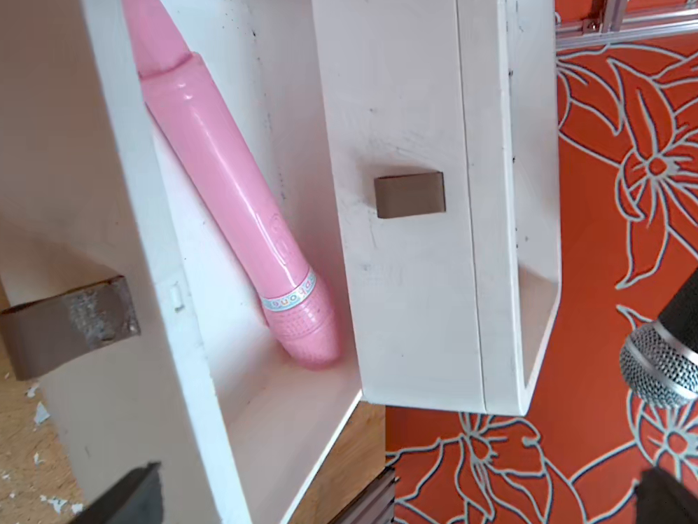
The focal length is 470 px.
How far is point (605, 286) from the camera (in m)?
0.783
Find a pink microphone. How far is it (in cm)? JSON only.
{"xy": [185, 103], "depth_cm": 22.1}
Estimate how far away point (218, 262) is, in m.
0.278
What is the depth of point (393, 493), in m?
0.835
